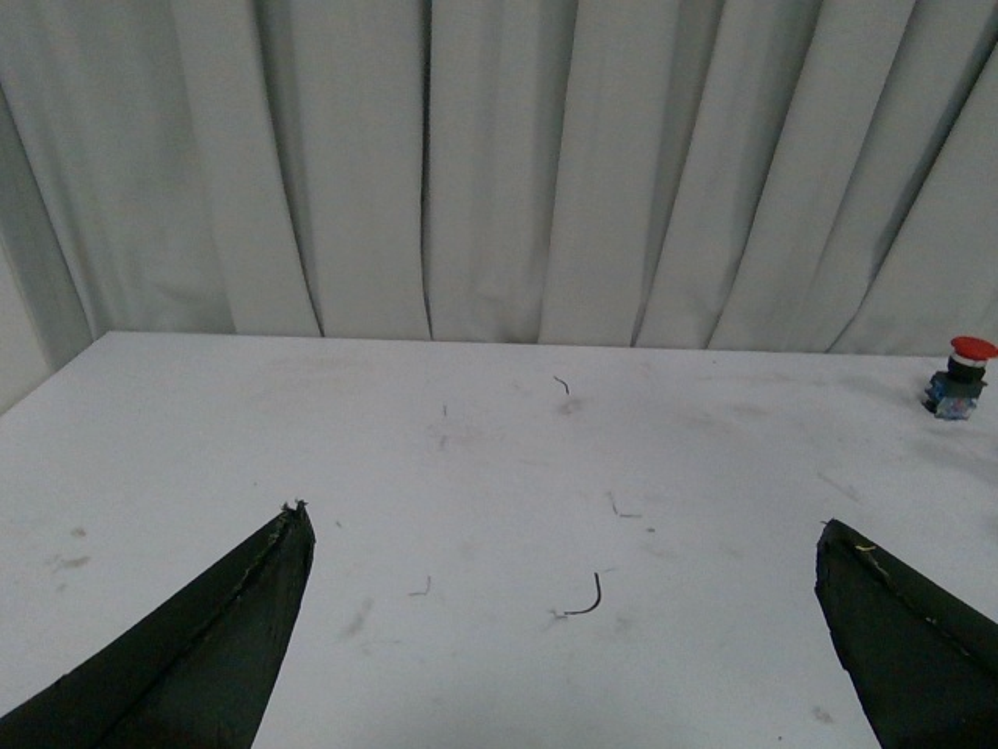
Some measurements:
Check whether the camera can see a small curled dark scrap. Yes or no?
Yes.

